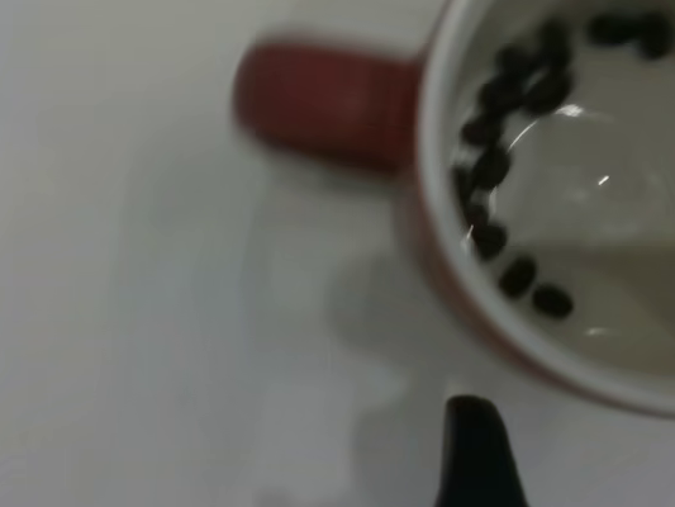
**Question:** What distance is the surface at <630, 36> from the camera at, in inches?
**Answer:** 7.5 inches

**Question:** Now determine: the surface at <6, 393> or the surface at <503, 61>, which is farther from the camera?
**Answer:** the surface at <6, 393>

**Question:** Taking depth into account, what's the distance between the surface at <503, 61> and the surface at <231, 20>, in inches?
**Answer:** 3.0 inches

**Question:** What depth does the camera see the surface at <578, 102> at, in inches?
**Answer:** 7.8 inches

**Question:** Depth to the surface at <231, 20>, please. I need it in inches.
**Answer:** 8.6 inches

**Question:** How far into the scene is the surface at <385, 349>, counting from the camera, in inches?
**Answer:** 8.3 inches

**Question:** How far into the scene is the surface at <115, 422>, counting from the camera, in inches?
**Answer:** 8.7 inches

